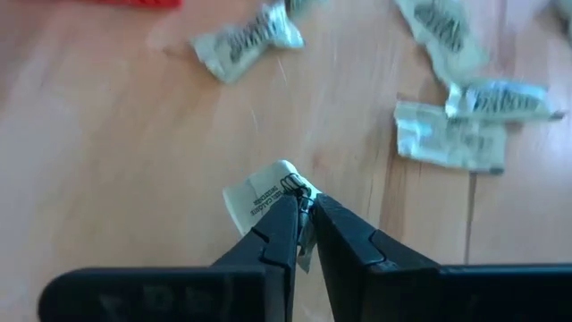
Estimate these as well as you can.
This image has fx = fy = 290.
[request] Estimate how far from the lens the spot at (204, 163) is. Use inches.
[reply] Around 5.2 in.
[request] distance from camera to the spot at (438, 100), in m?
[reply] 0.153 m.
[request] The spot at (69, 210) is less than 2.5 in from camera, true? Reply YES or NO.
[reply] NO.
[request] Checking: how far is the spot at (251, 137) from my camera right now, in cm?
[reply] Somewhere near 13.8 cm.
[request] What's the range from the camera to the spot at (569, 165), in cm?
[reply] 15.2 cm from the camera.
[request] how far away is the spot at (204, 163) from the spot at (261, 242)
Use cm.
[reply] approx 7.3 cm
